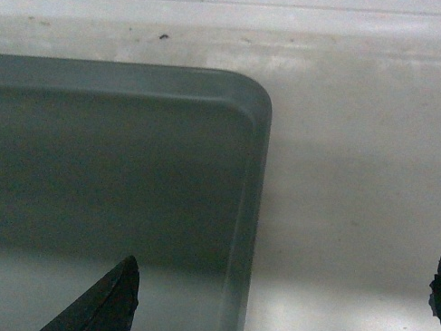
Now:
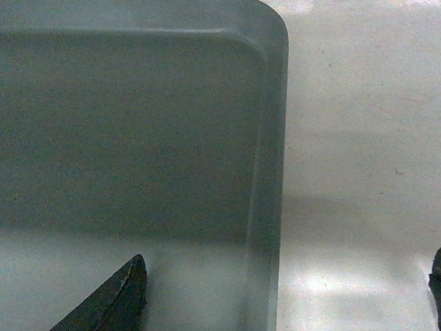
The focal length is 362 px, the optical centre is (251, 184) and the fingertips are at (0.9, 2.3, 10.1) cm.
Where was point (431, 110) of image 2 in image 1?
[386, 174]
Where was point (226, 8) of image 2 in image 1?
[224, 82]
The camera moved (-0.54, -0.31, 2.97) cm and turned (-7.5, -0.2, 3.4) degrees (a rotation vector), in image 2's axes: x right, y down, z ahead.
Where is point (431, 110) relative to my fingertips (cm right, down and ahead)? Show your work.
Same point in image 1: (386, 174)
Lens distortion: small
With the camera's turn undone = (386, 174) rotated by (7.5, 0.2, -3.4) degrees = (387, 118)
Shift in x = 387 - 431 = -44 px
Pixels from centre = 387 - 251 = 136 px
Depth = (focal length × move right - pixels from centre × move ahead) / shift = (362 × (-0.54) - 136 × 2.97) / (-44) = (-195.48 - 403.92) / (-44) = -599.4 / (-44) = 13.6 cm
Right of the camera = (x - centre x) × depth / focal length = (431 - 251) × 13.6 / 362 = 6.8 cm
Down from the camera = (y - centre y) × depth / focal length = (110 - 184) × 13.6 / 362 = -2.8 cm
Offset = (right, down, depth) - fingertips = (6.8, -2.8, 13.6) - (0.9, 2.3, 10.1) = (5.9, -5.1, 3.5) cm
Between the fingers? no
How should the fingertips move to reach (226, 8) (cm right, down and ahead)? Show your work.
Same point in image 1: (224, 82)
Lens distortion: small, but the shift is too small to rely on once the turn is undone
Estimated depth ≈ 16.0 cm
Right of the camera = (x - centre x) × depth / focal length = (226 - 251) × 16.0 / 362 = -1.1 cm
Down from the camera = (y - centre y) × depth / focal length = (8 - 184) × 16.0 / 362 = -7.8 cm
Offset = (right, down, depth) - fingertips = (-1.1, -7.8, 16.0) - (0.9, 2.3, 10.1) = (-2.0, -10.1, 5.9) cm
Between the fingers? no
